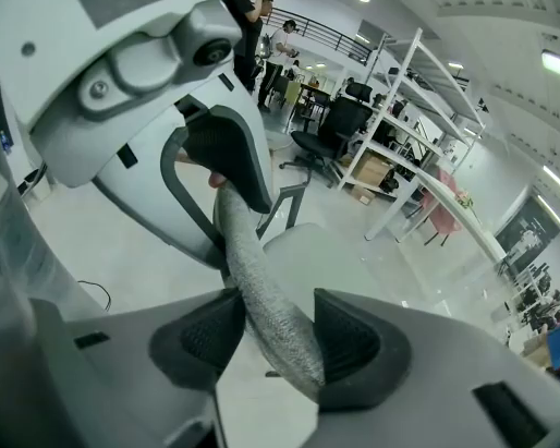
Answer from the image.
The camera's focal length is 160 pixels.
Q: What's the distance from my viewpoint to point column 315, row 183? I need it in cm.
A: 190.7 centimeters.
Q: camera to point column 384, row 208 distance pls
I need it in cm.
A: 204.6 centimeters.
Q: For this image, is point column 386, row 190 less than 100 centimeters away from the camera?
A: No.
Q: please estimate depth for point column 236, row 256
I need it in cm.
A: 11.9 centimeters.
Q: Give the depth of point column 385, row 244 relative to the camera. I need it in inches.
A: 60.3 inches.
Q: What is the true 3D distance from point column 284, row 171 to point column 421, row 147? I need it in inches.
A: 233.4 inches.
